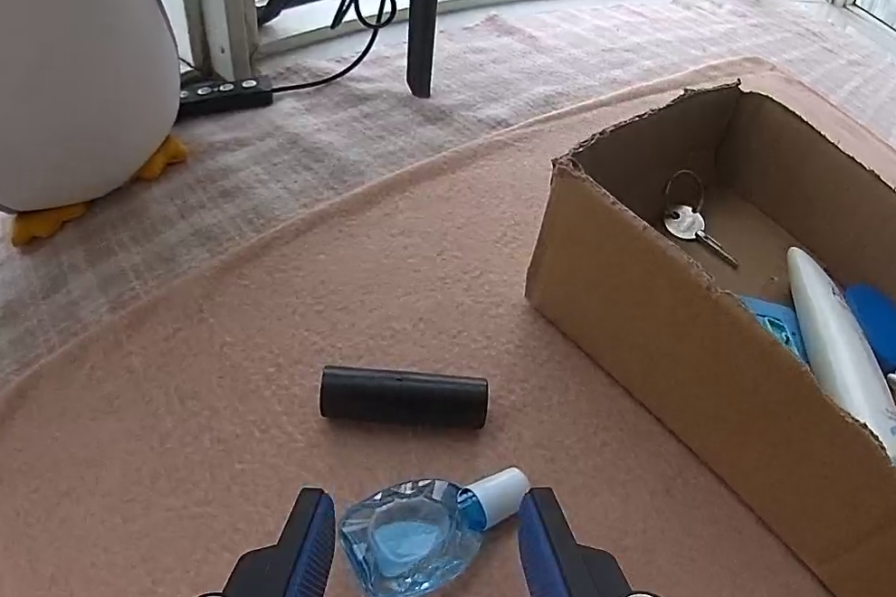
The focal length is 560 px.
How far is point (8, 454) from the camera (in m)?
0.156
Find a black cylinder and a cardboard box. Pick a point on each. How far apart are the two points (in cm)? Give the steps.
Black cylinder: pixel (375, 396), depth: about 16.7 cm
Cardboard box: pixel (636, 290), depth: about 15.6 cm
Difference across the image: about 8.4 cm
Depth difference = 16.7 - 15.6 = 1.1 cm
Distance = sqrt(difference across the image^2 + depth difference^2) = sqrt(8.4^2 + 1.1^2) = 8.5 cm
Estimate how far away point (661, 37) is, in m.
0.429
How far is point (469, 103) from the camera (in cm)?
30.3
